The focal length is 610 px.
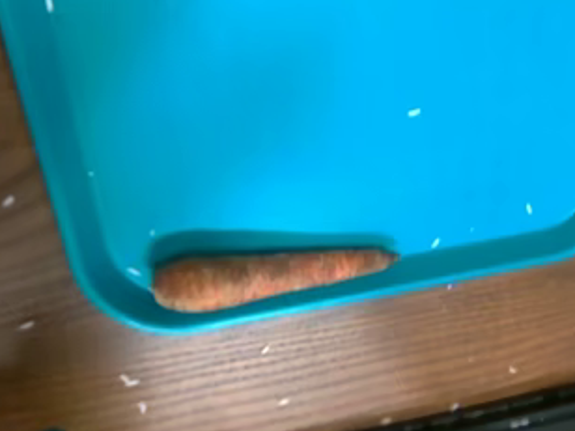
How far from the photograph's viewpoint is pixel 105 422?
0.338 metres

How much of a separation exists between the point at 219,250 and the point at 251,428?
0.123m

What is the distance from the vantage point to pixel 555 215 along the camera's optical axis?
34.3 cm

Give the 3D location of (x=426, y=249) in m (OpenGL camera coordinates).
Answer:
(0.078, -0.019, -0.334)

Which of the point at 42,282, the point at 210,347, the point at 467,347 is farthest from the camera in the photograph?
the point at 467,347

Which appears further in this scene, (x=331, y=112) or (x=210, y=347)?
(x=210, y=347)

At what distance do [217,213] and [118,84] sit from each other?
7.5cm

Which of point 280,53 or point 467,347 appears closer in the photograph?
point 280,53

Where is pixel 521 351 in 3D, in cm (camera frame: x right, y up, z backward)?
(15.4, -9.0, -38.4)

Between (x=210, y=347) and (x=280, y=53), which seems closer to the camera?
(x=280, y=53)

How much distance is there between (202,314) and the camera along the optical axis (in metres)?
0.308

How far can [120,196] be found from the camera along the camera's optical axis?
0.950ft

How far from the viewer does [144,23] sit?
26.2 centimetres

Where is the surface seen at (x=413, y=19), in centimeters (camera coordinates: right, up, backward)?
(5.9, 9.1, -28.4)

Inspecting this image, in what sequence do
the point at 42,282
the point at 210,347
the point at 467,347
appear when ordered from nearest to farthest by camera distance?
the point at 42,282, the point at 210,347, the point at 467,347

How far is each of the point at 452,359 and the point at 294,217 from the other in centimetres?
15.0

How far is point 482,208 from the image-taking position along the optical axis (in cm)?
33.1

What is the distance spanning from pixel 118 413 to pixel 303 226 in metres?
0.147

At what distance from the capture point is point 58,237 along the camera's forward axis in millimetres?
294

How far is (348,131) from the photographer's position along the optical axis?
0.299 metres

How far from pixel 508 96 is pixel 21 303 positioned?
0.868 ft

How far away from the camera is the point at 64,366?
32.0 cm
